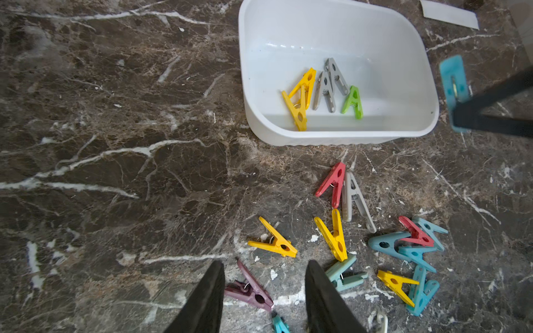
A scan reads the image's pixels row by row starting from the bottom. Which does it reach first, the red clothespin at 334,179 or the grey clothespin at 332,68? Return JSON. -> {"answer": "the red clothespin"}
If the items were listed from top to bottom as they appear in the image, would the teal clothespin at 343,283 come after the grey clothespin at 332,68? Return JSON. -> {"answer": "yes"}
